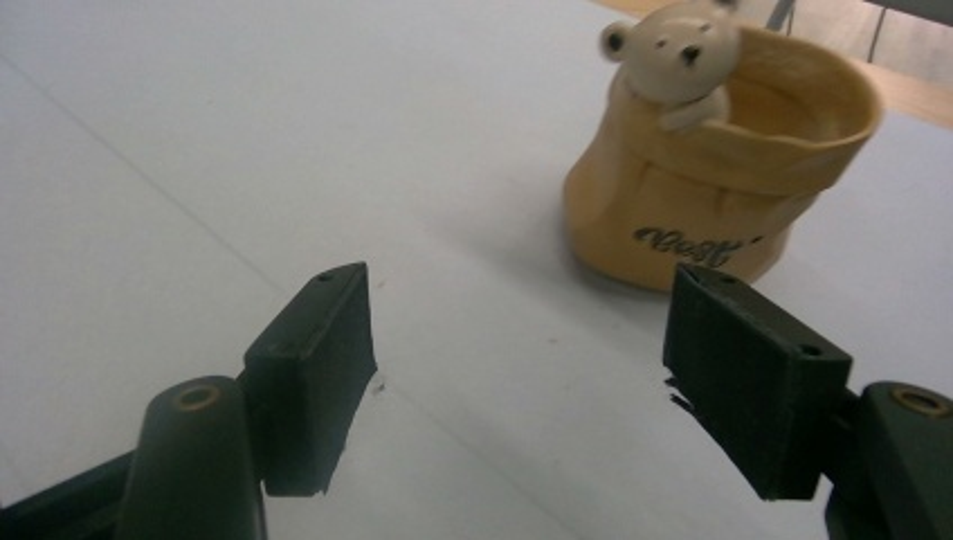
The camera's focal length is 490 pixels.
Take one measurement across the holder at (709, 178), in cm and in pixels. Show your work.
Physical span ≈ 10.0 cm
Opposite edges: (635, 284), (765, 30)
Span in the image = √((765 - 635)² + (284 - 30)²) = 285 px
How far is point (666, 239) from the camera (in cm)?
16.6
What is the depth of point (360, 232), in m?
0.208
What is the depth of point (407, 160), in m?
0.237
